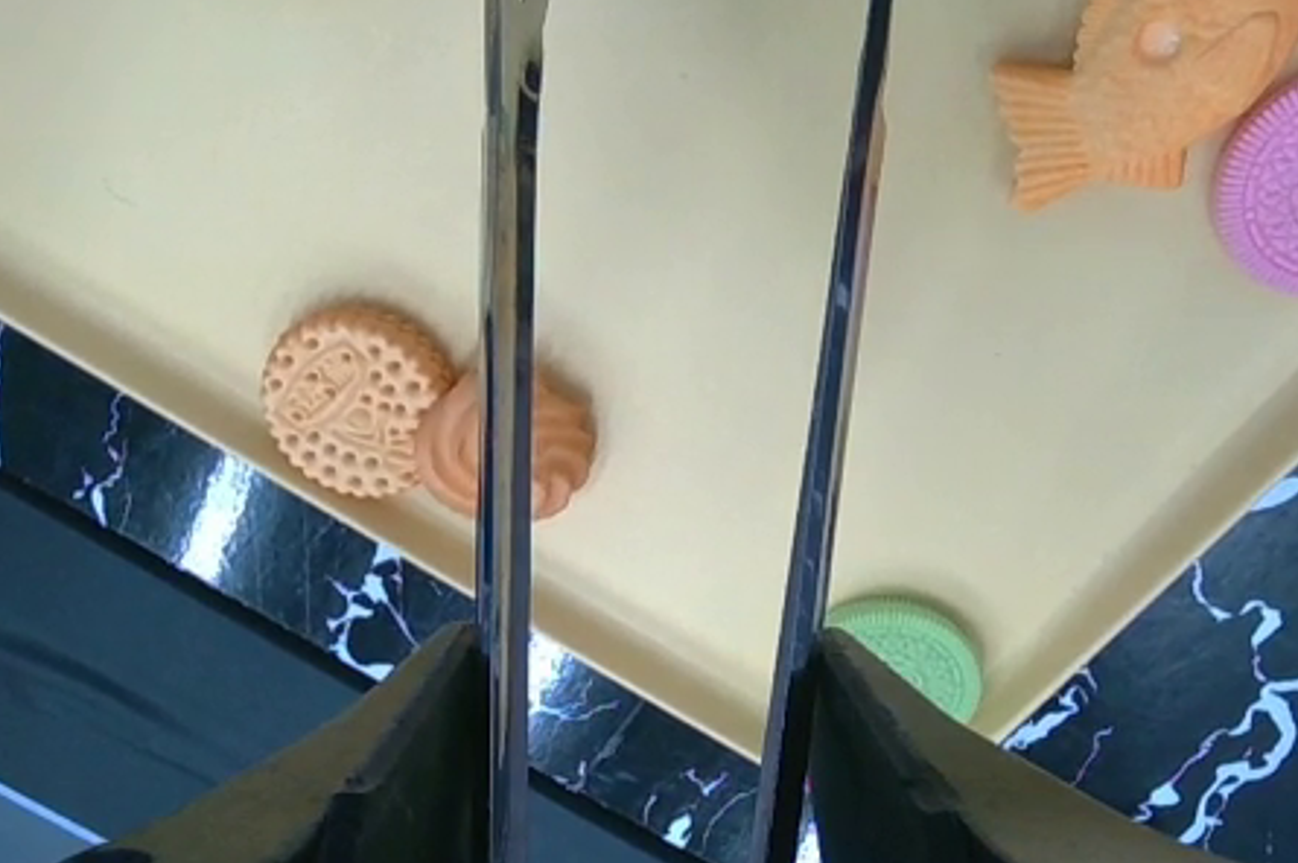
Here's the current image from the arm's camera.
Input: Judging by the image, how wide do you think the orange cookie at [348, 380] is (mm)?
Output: Looks like 39 mm.
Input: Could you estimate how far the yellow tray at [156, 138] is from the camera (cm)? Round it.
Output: About 26 cm.
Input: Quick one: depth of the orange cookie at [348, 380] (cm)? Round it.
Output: I'd estimate 27 cm.
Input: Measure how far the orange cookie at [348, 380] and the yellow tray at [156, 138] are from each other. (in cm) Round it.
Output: ~7 cm
